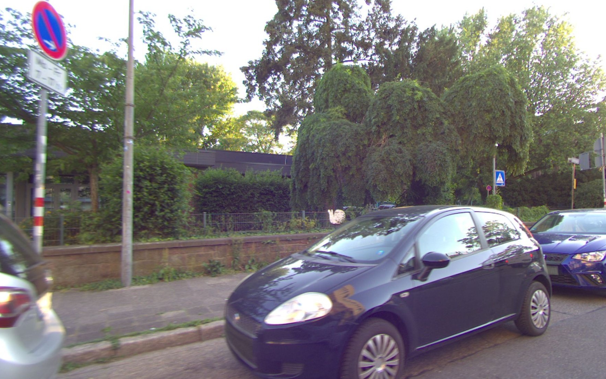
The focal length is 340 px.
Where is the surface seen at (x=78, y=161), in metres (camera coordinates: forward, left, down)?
(9.60, 6.15, -0.75)

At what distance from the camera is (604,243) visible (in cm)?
523

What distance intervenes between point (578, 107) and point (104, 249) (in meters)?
31.1

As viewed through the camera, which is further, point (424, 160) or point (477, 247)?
point (424, 160)

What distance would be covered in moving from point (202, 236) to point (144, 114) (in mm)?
4007

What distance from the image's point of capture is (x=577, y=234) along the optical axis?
18.6 feet

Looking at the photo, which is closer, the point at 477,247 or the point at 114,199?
the point at 477,247

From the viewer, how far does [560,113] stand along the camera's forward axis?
30164 millimetres

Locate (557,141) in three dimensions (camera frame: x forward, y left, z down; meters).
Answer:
(27.98, -21.50, -3.93)

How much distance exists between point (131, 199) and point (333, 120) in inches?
292

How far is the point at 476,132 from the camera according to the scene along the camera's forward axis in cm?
1027

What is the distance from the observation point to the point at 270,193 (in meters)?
16.2

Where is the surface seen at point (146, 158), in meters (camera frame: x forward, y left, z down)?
(7.01, 3.16, -0.59)

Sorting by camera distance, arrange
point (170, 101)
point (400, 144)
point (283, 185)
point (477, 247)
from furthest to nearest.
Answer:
point (283, 185) → point (400, 144) → point (170, 101) → point (477, 247)

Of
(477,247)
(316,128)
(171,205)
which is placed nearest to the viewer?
(477,247)

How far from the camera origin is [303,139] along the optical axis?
12002 millimetres

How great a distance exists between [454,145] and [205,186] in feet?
31.9

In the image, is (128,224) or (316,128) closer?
(128,224)

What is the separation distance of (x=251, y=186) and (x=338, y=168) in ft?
18.1

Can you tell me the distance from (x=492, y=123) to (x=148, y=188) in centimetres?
957

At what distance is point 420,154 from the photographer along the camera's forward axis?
10.1 m

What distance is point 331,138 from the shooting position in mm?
11134

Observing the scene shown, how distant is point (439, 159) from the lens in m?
9.85
